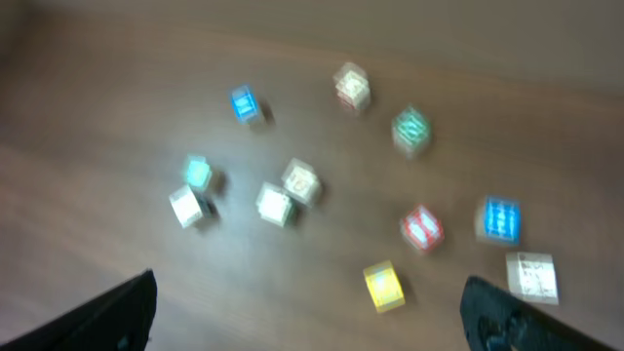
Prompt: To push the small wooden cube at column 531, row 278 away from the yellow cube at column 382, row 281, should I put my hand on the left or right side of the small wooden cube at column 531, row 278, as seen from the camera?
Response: left

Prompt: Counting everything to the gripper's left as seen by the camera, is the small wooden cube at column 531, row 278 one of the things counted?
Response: no

